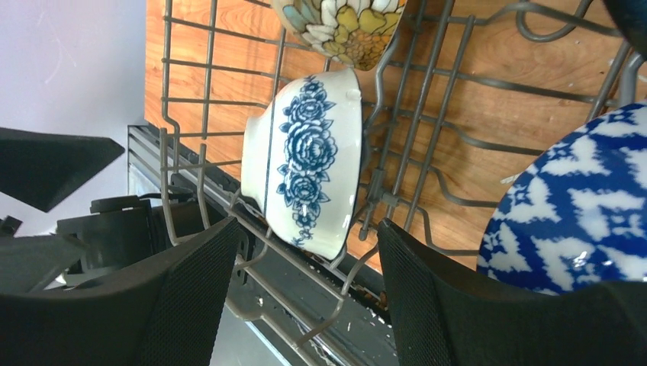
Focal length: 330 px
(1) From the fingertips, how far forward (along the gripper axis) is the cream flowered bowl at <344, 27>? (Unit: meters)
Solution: Approximately 0.07 meters.
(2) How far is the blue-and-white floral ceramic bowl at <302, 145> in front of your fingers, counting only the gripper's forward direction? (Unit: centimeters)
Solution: The blue-and-white floral ceramic bowl at <302, 145> is 3 centimeters ahead.
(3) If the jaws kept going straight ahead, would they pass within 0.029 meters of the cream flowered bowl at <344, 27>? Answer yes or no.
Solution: No
